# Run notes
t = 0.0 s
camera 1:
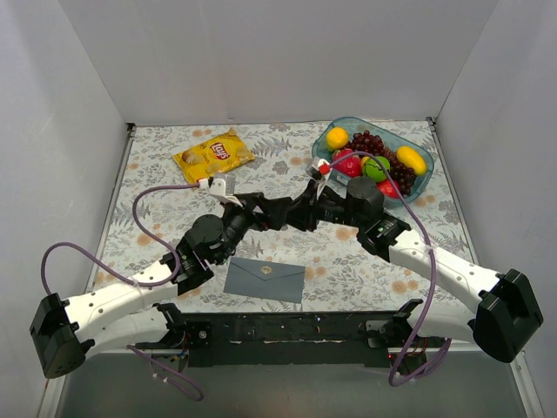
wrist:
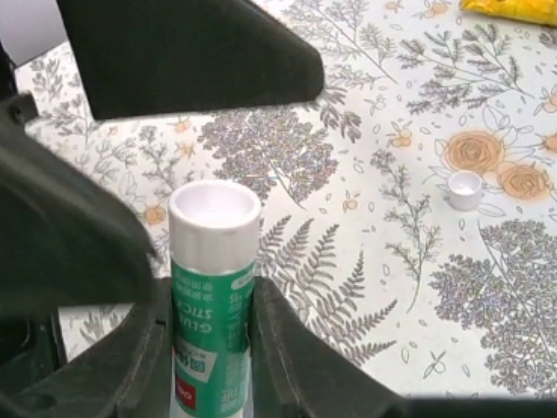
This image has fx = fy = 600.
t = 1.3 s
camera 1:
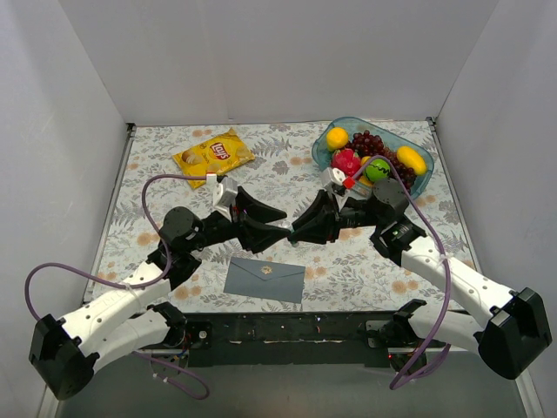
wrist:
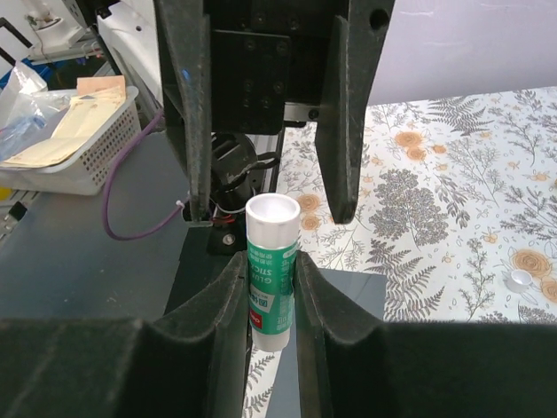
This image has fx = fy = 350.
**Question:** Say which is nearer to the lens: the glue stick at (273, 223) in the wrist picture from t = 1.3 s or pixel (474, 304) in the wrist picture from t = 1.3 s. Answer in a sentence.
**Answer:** The glue stick at (273, 223) in the wrist picture from t = 1.3 s and pixel (474, 304) in the wrist picture from t = 1.3 s differ in depth, and the closer of them is the glue stick at (273, 223) in the wrist picture from t = 1.3 s.

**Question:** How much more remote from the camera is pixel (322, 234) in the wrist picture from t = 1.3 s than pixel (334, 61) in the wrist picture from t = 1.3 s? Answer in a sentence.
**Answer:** Along the viewing axis, pixel (322, 234) in the wrist picture from t = 1.3 s lies beyond pixel (334, 61) in the wrist picture from t = 1.3 s by 14.4 in.

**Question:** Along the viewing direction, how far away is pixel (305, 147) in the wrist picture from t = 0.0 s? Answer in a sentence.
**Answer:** Along the camera's viewing axis, pixel (305, 147) in the wrist picture from t = 0.0 s is 18.9 in out.

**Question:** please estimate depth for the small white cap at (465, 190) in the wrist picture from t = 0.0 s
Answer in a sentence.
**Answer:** From the lens, the small white cap at (465, 190) in the wrist picture from t = 0.0 s is about 16.1 in away.

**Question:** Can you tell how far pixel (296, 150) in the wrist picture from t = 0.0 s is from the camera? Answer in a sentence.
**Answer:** Looking through the camera, pixel (296, 150) in the wrist picture from t = 0.0 s is about 18.9 in away.

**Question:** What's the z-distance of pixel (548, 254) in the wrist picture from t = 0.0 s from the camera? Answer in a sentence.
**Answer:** Pixel (548, 254) in the wrist picture from t = 0.0 s lies at roughly 15.2 in from the camera.

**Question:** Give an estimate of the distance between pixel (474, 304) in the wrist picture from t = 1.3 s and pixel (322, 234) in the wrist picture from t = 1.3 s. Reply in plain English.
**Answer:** Straight-line distance, pixel (474, 304) in the wrist picture from t = 1.3 s to pixel (322, 234) in the wrist picture from t = 1.3 s: 8.3 in.

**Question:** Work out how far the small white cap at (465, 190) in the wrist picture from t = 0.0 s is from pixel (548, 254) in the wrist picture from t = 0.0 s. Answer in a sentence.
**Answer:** distance from the small white cap at (465, 190) in the wrist picture from t = 0.0 s to pixel (548, 254) in the wrist picture from t = 0.0 s is roughly 2.5 in

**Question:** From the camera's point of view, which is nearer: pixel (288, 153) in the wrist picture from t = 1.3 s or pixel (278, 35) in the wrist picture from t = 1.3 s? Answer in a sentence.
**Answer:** Looking at pixel (288, 153) in the wrist picture from t = 1.3 s and pixel (278, 35) in the wrist picture from t = 1.3 s, the camera sits closer to pixel (278, 35) in the wrist picture from t = 1.3 s.

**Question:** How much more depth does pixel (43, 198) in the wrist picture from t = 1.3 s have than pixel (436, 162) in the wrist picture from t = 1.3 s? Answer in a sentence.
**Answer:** Relative to pixel (436, 162) in the wrist picture from t = 1.3 s, pixel (43, 198) in the wrist picture from t = 1.3 s is further back by 5.8 in.

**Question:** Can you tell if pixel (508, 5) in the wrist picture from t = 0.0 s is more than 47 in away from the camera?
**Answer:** no

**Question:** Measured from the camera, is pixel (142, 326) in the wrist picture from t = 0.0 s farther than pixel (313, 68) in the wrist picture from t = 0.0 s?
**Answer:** no

